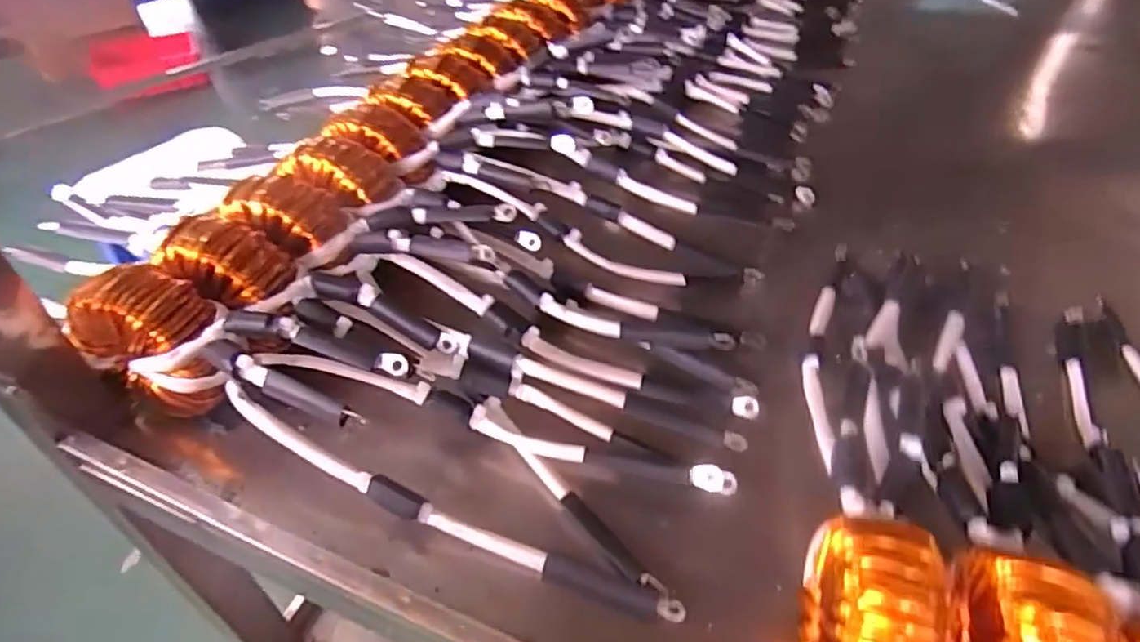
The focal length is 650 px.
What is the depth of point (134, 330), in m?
0.36
